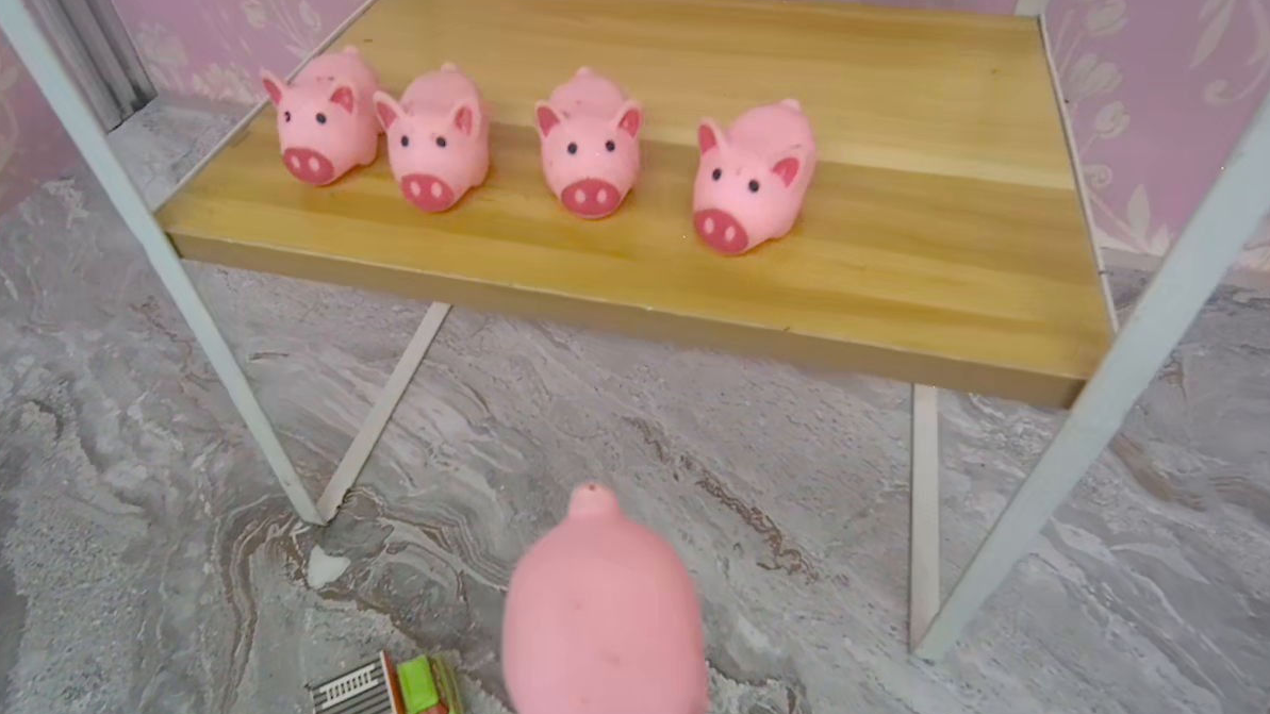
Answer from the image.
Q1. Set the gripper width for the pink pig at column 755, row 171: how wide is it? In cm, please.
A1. 3.4

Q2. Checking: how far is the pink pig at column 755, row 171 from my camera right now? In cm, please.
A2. 19.6

